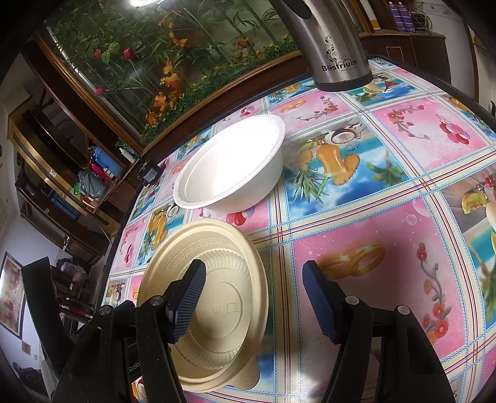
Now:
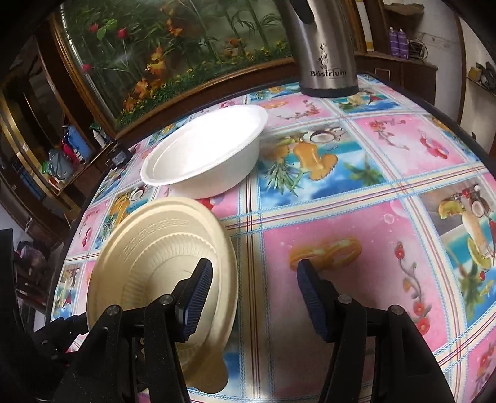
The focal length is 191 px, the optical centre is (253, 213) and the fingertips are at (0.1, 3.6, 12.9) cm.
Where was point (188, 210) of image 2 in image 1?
[219, 230]
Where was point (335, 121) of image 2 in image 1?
[354, 116]
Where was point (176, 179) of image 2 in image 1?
[208, 201]
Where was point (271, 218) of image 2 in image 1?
[299, 228]
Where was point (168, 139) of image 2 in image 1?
[195, 156]
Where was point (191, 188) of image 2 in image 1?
[223, 205]
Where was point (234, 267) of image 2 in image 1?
[263, 277]
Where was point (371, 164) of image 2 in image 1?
[392, 161]
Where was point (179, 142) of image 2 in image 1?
[206, 160]
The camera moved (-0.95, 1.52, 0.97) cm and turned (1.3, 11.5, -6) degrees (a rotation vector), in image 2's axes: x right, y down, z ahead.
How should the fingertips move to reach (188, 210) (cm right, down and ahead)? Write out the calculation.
Match in image 1: (219, 230)
Lens distortion: small
Without the rotation = (219, 230) rotated by (-1.3, -11.5, 6) degrees = (175, 230)
Parallax in y = 230 − 210 = 20 px
Pixels from centre = 230 − 213 = 17 px
Depth = (focal length × move down − pixels from centre × move ahead) ÷ parallax = (191 × 1.52 − 17 × 0.97) ÷ 20 = (290.32 − 16.49) ÷ 20 = 273.83 ÷ 20 = 13.7 cm
Right of the camera = (x − centre x) × depth ÷ focal length = (188 − 253) × 13.7 ÷ 191 = -4.7 cm
Down from the camera = (y − centre y) × depth ÷ focal length = (210 − 213) × 13.7 ÷ 191 = -0.2 cm
From the fingertips = (right, down, depth) − fingertips = (-4.7, -0.2, 13.7) − (0.1, 3.6, 12.9) = (-4.8, -3.8, 0.8) cm
Would the fingertips close on that exact spot? no
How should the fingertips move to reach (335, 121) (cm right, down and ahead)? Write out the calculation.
Match in image 1: (354, 116)
Lens distortion: too large to triangulate
Depth ≈ 23.0 cm
Right of the camera ≈ 11.7 cm
Down from the camera ≈ -13.0 cm
From the fingertips = (right, down, depth) − fingertips = (11.7, -13.0, 23.0) − (0.1, 3.6, 12.9) = (11.6, -16.6, 10.1) cm
Would the fingertips close on that exact spot? no
